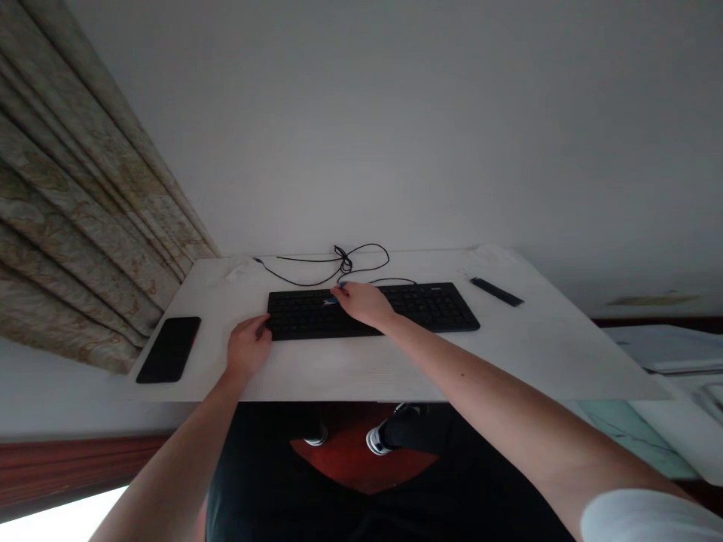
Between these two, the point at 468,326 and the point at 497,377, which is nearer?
the point at 497,377

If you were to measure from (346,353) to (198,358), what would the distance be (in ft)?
0.930

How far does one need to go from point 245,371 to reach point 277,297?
0.207m

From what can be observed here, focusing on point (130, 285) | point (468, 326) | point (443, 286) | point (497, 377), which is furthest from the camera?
point (443, 286)

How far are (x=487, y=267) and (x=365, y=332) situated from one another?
15.15 inches

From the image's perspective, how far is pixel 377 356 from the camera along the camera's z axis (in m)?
0.423

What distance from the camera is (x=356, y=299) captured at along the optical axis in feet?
1.328

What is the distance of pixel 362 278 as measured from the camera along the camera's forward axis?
1.935 feet

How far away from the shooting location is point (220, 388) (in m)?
0.315

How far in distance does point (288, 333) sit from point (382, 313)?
194mm

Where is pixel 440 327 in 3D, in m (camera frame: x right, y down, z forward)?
(0.146, 0.145, 0.502)

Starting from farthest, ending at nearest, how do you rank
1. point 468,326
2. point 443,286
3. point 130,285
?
point 443,286 > point 468,326 > point 130,285

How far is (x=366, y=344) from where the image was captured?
1.400 feet

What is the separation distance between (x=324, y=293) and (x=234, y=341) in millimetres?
227

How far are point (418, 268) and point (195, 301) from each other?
54.7cm

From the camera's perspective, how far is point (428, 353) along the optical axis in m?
0.328

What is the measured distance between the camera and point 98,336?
0.292 meters

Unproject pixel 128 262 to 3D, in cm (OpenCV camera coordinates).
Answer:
(-39.3, -1.8, 32.5)

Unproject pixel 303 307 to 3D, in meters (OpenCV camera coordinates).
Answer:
(-0.125, 0.106, 0.490)

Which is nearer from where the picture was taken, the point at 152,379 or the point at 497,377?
the point at 497,377

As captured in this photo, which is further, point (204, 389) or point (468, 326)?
point (468, 326)

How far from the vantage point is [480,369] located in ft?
0.987

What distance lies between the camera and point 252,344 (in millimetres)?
377
